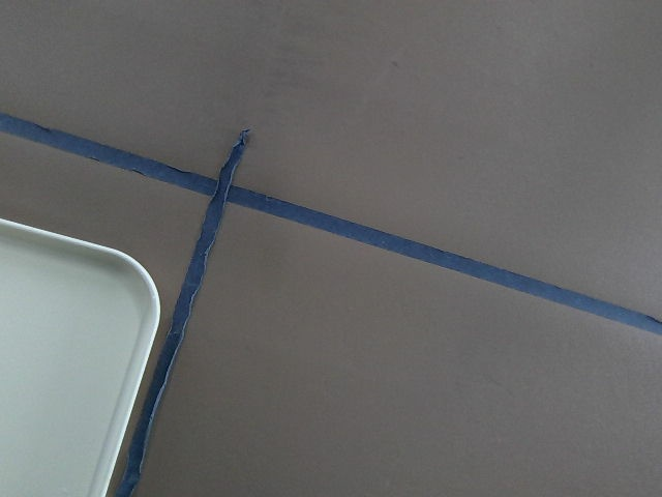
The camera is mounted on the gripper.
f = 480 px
Along the optical axis, pixel (x=564, y=166) is offset behind pixel (x=154, y=381) by 54 mm.
Measured point to point, pixel (x=564, y=166) and pixel (x=97, y=74) are 294 mm apart.
In this image, the depth of pixel (x=297, y=283) is roughly 283 mm.
The straight-line distance between pixel (x=297, y=283) and pixel (x=211, y=284) is 49 mm.
Pixel (x=97, y=74) has a depth from the camera of 274 mm.
